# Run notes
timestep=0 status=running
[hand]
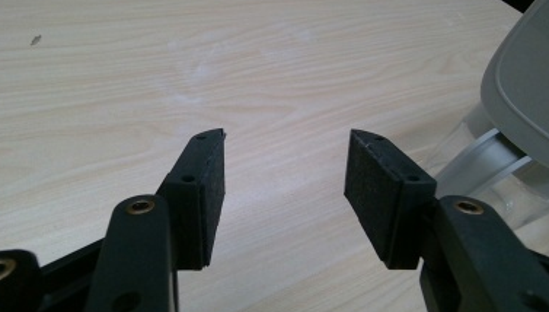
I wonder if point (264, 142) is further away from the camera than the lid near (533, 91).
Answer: Yes
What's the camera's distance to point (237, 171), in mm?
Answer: Approx. 231 mm
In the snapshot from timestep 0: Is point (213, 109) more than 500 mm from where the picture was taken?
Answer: No
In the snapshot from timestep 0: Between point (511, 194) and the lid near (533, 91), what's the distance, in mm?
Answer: Approx. 67 mm
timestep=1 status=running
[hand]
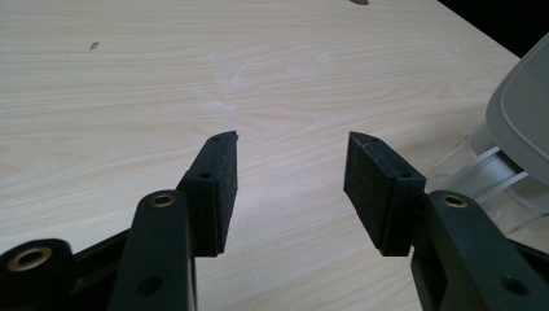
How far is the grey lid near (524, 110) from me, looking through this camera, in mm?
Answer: Approx. 150 mm
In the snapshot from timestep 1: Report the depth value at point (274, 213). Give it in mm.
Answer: Approx. 213 mm
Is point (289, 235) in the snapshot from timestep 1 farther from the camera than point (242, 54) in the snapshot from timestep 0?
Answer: No
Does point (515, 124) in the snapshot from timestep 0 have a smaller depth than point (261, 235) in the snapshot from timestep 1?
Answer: Yes
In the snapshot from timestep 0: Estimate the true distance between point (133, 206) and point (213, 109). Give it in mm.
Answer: Approx. 196 mm
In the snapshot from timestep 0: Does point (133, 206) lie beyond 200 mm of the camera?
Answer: No
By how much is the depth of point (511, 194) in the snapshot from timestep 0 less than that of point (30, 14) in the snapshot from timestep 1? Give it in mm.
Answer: 109 mm
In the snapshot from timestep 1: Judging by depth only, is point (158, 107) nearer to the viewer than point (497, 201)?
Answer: No
